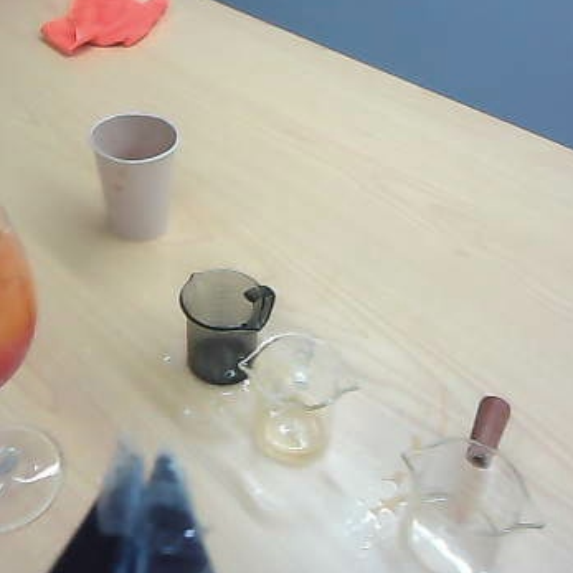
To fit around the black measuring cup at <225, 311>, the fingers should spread 53mm.
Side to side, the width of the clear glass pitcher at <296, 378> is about 67mm.
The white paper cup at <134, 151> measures 58mm across.
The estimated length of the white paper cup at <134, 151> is 109mm.
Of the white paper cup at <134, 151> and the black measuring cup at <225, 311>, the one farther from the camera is the white paper cup.
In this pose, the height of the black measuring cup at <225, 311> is 61mm.
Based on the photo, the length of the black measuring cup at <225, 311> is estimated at 79mm.
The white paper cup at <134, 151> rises 93mm from the tabletop.
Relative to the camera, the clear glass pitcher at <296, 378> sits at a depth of 537mm.
